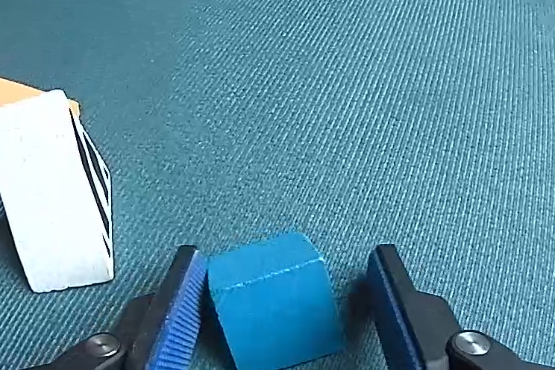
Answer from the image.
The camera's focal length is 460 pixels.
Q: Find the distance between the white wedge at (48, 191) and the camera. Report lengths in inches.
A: 4.8 in.
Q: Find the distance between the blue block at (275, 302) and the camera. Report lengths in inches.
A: 4.2 in.
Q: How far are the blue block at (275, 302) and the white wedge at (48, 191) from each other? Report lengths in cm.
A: 7.4 cm.
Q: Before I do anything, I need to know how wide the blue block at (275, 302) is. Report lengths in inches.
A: 1.2 in.
